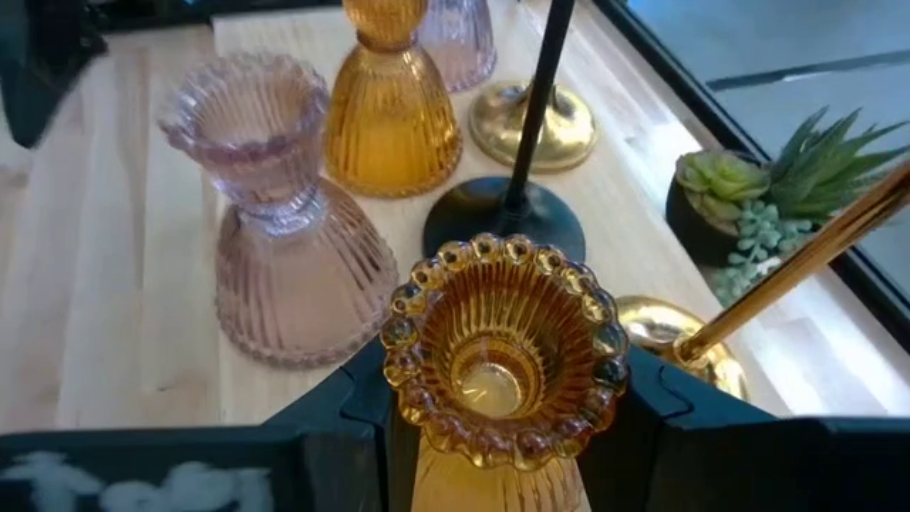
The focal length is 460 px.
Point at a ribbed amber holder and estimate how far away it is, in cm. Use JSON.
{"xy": [504, 334], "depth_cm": 9.3}
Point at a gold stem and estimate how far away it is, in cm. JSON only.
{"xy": [883, 199], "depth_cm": 8.5}
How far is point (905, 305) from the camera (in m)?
0.353
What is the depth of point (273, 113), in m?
0.119
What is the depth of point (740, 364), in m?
0.174
